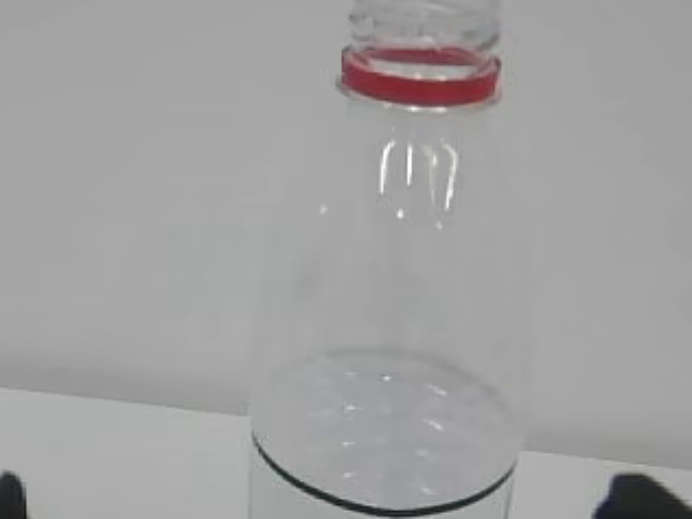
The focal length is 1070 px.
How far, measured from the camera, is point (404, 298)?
21.7 cm

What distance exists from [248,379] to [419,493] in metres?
0.276

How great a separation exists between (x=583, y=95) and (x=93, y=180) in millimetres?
205

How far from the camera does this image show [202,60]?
1.407 feet

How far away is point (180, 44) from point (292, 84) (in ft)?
0.154

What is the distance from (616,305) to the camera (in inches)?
17.89

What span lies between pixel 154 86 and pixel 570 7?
165 mm

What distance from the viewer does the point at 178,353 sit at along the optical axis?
0.489 meters

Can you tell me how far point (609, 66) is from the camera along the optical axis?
1.354ft

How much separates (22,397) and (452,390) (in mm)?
310

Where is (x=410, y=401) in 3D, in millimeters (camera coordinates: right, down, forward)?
(13, 29, 219)

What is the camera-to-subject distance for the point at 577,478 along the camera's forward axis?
1.474 ft

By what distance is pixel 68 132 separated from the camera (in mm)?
449

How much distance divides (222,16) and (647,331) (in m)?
0.218

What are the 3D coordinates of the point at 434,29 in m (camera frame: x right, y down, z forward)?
(0.017, -0.044, 0.207)

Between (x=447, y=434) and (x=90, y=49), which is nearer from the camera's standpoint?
(x=447, y=434)

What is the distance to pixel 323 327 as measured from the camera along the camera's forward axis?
22.1cm

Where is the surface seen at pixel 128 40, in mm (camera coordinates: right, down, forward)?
(-87, -87, 428)

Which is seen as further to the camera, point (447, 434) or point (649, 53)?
point (649, 53)

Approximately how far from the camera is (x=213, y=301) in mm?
476

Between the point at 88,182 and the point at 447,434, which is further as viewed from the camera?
the point at 88,182
